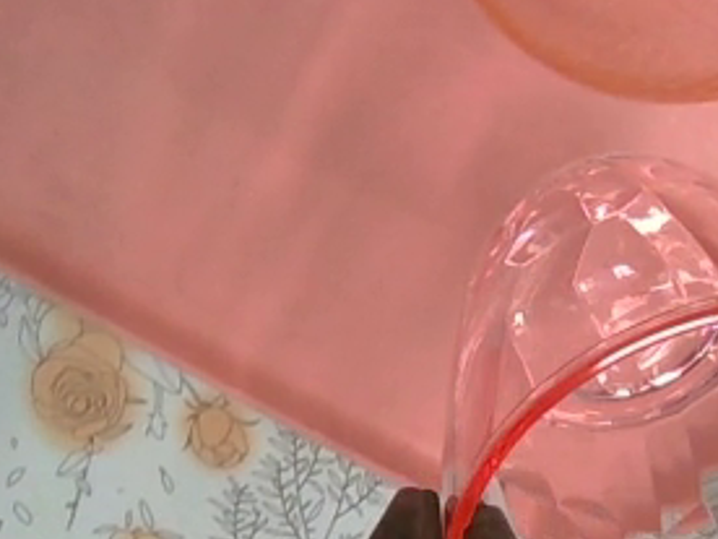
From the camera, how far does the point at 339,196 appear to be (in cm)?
26.3

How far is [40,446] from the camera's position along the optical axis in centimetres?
29.5

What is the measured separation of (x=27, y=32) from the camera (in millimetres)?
254

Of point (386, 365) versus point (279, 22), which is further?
point (386, 365)

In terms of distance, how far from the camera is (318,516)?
298 mm

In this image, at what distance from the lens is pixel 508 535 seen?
0.121m

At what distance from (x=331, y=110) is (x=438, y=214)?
3.7 cm

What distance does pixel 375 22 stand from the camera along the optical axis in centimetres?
24.9

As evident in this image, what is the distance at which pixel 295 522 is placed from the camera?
29.9cm

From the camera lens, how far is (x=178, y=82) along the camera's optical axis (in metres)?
0.256

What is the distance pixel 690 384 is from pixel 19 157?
0.566ft

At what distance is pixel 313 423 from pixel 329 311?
32 millimetres

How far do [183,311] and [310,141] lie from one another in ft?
0.188

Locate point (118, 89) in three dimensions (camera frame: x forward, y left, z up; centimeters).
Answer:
(25.7, 5.7, 4.2)

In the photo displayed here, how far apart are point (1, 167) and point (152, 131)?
0.130 feet

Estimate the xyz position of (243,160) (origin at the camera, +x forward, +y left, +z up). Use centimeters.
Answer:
(26.1, 2.8, 2.6)

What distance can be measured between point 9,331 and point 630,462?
17.7 centimetres

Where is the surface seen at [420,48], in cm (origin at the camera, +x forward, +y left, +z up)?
(25.0, -1.5, 5.2)

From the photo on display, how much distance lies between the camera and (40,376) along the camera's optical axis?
0.943 ft
